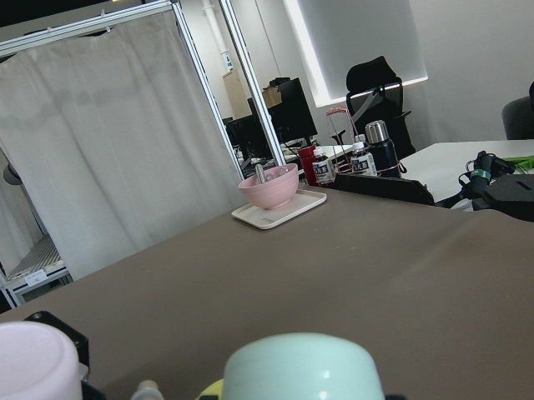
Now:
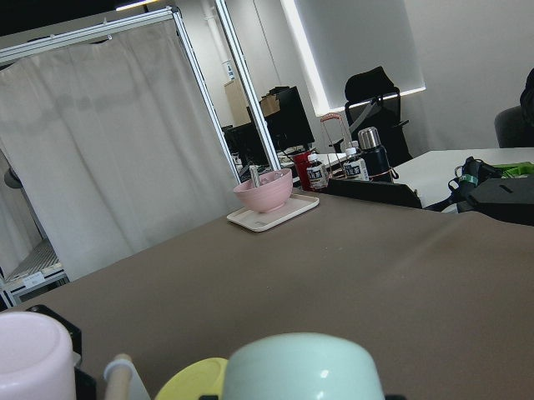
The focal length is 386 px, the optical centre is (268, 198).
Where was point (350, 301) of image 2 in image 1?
[366, 305]
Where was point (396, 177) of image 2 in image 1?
[404, 171]
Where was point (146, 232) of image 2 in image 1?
[148, 228]
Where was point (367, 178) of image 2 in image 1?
[375, 173]
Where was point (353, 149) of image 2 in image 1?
[360, 143]
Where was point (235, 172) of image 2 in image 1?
[238, 165]
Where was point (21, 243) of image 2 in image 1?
[22, 240]
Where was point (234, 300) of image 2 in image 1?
[244, 303]
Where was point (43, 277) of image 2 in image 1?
[46, 274]
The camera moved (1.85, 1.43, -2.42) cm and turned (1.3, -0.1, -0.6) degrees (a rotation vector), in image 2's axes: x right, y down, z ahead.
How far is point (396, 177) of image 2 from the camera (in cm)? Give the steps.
Same point in image 1: (404, 171)
Lens distortion: small
Corrected for the turn = (404, 171) rotated by (-1.3, 0.1, 0.6) degrees = (405, 181)
Disparity in x = 405 - 396 = 9 px, too small to triangulate
Depth by eye ≈ 122.5 cm
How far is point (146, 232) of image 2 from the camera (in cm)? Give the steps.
Same point in image 1: (148, 228)
Lens distortion: small
Corrected for the turn = (148, 228) rotated by (-1.3, 0.1, 0.6) degrees = (148, 236)
Disparity in y = 236 - 232 = 4 px, too small to triangulate
Depth by eye ≈ 187.1 cm
